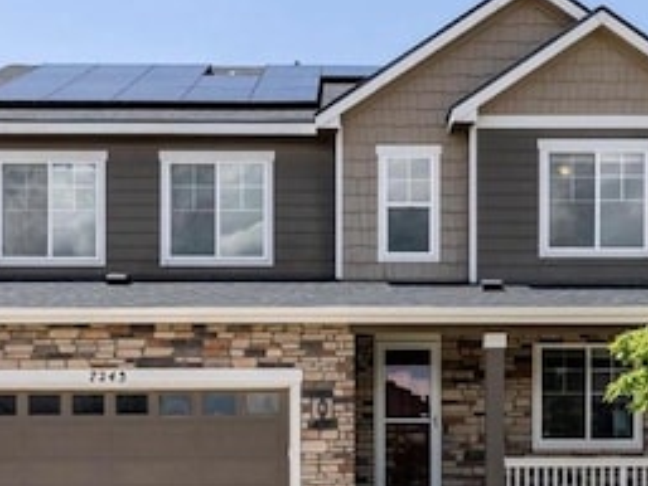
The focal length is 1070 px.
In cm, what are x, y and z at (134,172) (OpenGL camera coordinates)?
(-262, 97, -1474)

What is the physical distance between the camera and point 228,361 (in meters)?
12.9

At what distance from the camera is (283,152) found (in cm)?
1497

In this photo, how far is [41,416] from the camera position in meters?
12.9

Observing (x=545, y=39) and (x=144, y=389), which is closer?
(x=144, y=389)

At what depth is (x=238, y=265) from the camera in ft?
48.1

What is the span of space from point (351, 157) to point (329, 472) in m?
4.45

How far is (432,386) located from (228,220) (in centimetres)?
363

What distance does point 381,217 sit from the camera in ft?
48.3

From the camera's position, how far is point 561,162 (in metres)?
14.6

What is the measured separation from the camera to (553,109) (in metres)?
14.6

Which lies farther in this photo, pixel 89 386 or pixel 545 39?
pixel 545 39

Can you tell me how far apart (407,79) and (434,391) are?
4347 mm

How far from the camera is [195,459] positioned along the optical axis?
12916 millimetres

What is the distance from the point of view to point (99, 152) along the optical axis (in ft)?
48.3

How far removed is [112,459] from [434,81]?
6771mm

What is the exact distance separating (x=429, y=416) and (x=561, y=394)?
181 centimetres

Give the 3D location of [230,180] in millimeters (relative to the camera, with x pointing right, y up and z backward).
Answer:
(-1304, 871, -14872)

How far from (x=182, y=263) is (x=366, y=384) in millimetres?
3011

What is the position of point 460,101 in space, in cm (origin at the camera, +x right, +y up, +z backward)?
(186, 192, -1478)
